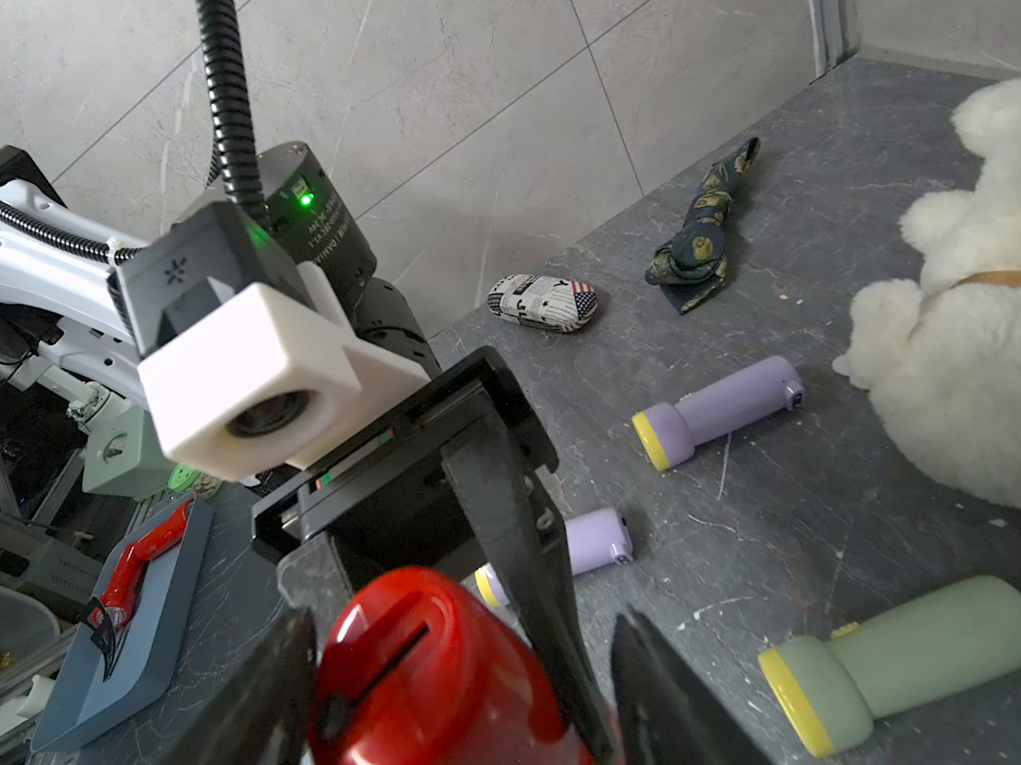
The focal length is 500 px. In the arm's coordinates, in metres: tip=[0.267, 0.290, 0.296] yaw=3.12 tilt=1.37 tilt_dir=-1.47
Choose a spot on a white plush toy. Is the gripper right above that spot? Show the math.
White plush toy: pixel (1010, 358)
Spot straight below the gripper: (473, 631)
Error right in the picture: about 0.197 m
Error up in the picture: about 0.142 m
Picture right, in the arm's axes = (cos(yaw), sin(yaw)) = (cos(3.12), sin(3.12)) = (-1.000, 0.022)
Picture up, in the arm's axes = (-sin(yaw), cos(yaw)) = (-0.022, -1.000)
Move = error right * picture right + error up * picture up = 0.197 * (-1.000, 0.022) + 0.142 * (-0.022, -1.000) = (-0.200, -0.138) m
Target = tip + move = (0.267, 0.290) + (-0.200, -0.138) = (0.067, 0.152) m
Length of the move = sqrt((-0.200)^2 + (-0.138)^2) = 0.243 m
Lined up (within 0.02 m)? 0.243 >= 0.02, so no
